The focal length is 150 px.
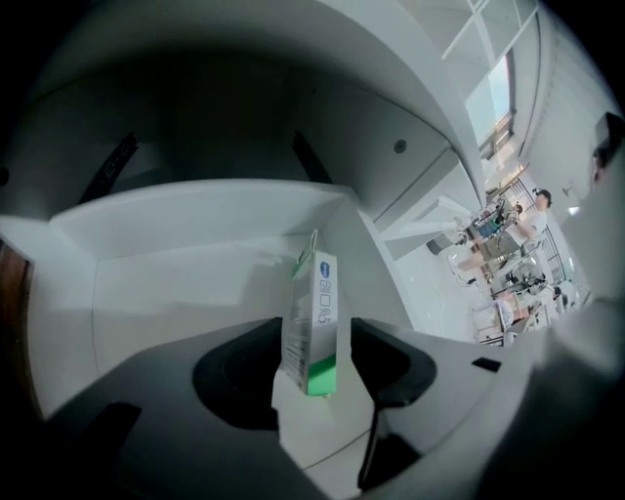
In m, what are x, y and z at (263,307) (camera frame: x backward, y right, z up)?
(-0.150, -0.056, -0.064)

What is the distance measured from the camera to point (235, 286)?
0.484ft

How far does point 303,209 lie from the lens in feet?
0.539

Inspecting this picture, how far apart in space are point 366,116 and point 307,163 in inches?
5.72

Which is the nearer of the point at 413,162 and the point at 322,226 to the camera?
the point at 413,162

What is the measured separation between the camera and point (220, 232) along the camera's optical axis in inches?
5.71

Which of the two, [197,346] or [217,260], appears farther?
[217,260]

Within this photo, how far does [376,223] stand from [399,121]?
0.117 m

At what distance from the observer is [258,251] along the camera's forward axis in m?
0.176

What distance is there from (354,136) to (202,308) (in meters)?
0.273

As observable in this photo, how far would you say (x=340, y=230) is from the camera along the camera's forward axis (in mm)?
182

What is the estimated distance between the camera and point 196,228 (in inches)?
4.88

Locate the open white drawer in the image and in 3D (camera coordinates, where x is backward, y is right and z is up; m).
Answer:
(186, 270), at (-0.131, -0.141, -0.024)

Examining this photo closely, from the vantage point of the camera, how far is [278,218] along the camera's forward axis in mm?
163

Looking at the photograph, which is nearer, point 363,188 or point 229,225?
point 229,225

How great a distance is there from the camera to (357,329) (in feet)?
0.266

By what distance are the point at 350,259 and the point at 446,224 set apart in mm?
356

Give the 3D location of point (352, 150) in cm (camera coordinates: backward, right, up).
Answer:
(-17.4, 5.1, 13.2)
